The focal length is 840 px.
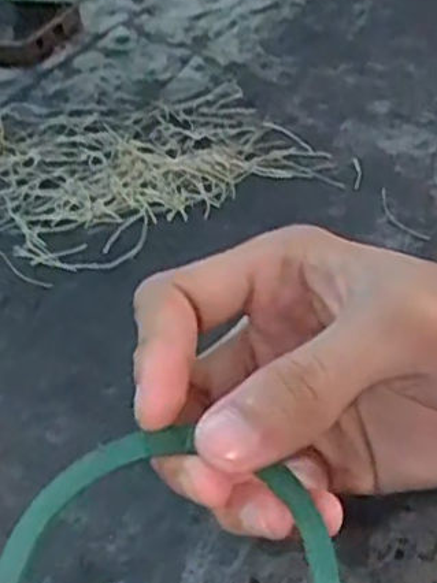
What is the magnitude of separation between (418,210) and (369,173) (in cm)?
3.8

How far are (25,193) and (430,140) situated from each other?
0.680 ft

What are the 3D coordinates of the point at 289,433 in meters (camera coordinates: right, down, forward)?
(0.016, 0.032, 0.184)

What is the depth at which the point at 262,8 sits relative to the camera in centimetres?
60.6

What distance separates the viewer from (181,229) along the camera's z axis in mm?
403

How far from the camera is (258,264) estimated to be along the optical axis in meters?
0.229

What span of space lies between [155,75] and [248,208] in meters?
0.168

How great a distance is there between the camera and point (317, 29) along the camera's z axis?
56.7 centimetres

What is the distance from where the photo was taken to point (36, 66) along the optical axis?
572 mm

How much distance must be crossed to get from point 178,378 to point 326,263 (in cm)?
5.2

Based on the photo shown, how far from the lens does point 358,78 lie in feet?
1.671

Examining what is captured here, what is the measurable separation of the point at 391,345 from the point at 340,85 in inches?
13.61

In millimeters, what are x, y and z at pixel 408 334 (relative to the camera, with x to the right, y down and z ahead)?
(42, 10, 185)

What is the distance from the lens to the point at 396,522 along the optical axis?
252 millimetres

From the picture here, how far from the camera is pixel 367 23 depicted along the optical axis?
0.565m

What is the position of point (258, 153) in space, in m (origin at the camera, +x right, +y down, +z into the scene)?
(0.021, -0.068, 0.444)

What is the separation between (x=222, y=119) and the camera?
481mm
